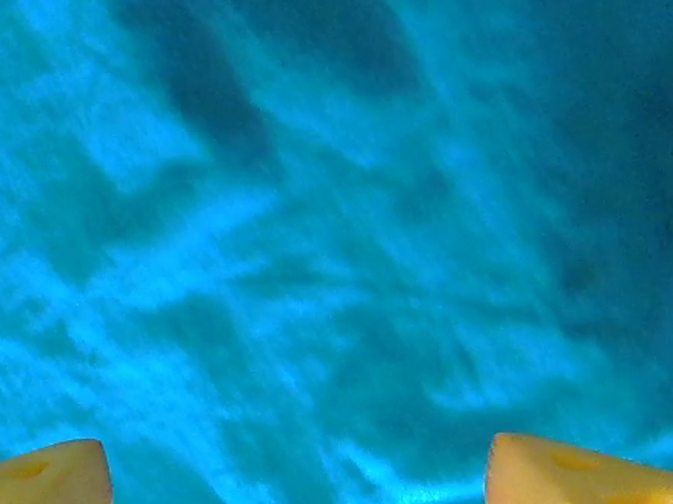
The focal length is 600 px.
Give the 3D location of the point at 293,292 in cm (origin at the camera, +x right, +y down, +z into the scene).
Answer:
(-1.0, 1.0, 14.3)

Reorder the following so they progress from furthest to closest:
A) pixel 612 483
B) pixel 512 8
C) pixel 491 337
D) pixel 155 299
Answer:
pixel 155 299 > pixel 491 337 > pixel 512 8 > pixel 612 483

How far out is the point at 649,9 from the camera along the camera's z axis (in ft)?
0.353

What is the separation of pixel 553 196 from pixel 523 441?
0.054 meters

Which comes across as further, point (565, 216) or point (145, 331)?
point (145, 331)

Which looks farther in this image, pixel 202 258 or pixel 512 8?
pixel 202 258

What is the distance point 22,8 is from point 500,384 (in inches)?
5.75

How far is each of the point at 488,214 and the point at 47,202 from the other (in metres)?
0.114

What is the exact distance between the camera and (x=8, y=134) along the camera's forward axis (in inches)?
5.99

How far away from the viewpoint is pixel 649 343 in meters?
0.126

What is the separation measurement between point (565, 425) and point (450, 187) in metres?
0.059

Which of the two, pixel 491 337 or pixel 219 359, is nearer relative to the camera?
pixel 491 337

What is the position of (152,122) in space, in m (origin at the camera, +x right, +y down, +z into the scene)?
(-0.044, -0.031, 0.140)

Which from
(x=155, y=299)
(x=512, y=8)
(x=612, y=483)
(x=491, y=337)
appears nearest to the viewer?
(x=612, y=483)

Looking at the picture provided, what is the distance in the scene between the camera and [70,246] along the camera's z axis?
6.20 inches

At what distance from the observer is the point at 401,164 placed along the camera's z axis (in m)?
0.127

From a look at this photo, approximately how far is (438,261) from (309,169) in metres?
0.035

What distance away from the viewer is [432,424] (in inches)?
5.67

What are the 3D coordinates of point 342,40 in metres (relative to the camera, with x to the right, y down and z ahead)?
(0.001, -0.044, 0.122)

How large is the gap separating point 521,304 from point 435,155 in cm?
3.7

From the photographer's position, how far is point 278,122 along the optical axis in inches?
5.18

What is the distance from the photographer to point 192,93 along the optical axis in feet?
0.442

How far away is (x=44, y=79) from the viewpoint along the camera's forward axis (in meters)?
0.144
